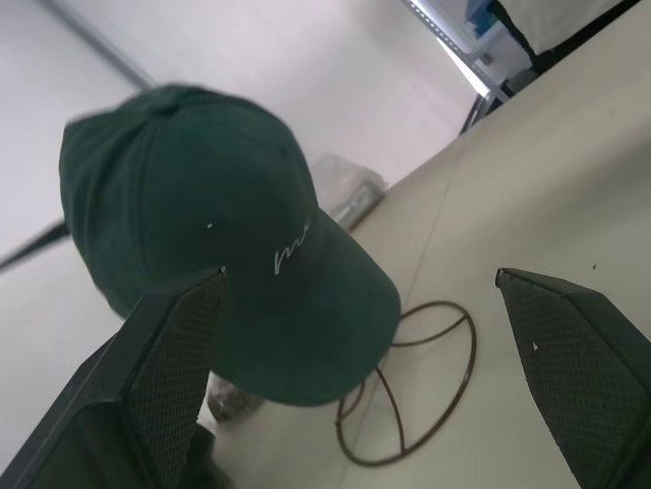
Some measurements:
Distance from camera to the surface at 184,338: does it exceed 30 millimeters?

Yep

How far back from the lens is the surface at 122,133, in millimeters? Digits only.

225

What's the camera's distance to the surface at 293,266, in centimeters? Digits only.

23

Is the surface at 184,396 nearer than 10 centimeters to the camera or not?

Yep

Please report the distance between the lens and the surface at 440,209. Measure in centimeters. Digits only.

55

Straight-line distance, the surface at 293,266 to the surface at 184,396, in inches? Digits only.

6

